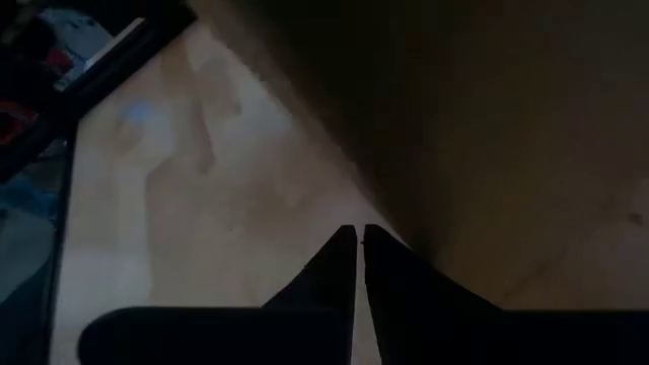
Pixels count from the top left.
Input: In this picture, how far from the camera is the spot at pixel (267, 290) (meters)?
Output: 0.213m
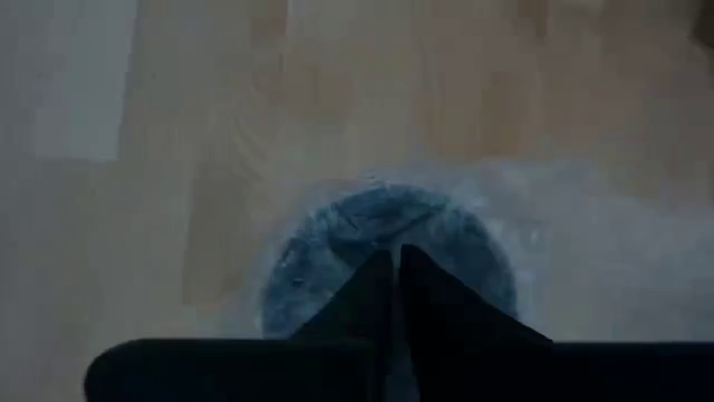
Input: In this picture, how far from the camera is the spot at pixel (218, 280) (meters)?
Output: 0.202m
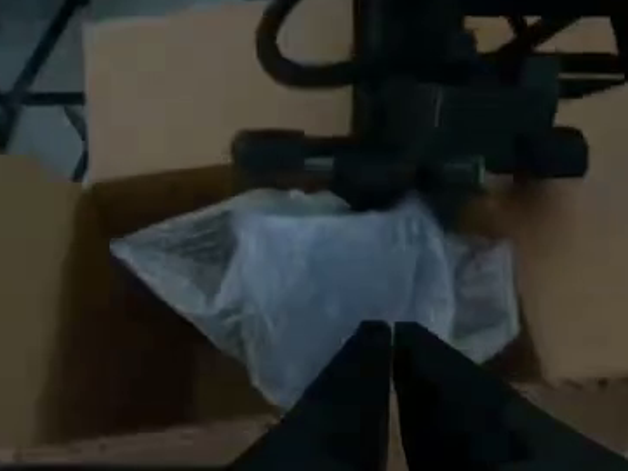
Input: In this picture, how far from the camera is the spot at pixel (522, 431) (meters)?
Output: 0.063m
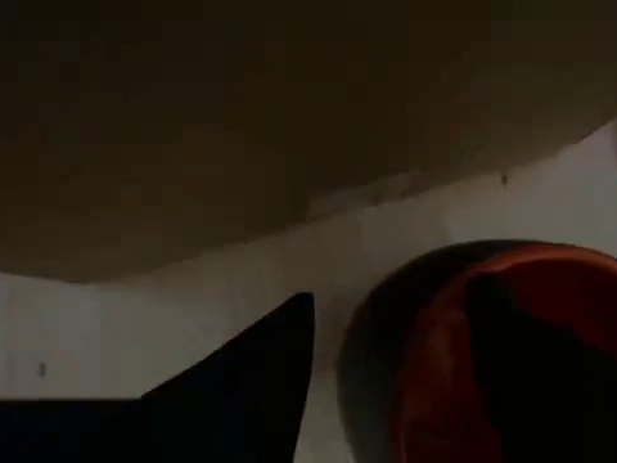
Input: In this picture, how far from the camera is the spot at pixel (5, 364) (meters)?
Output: 0.203m
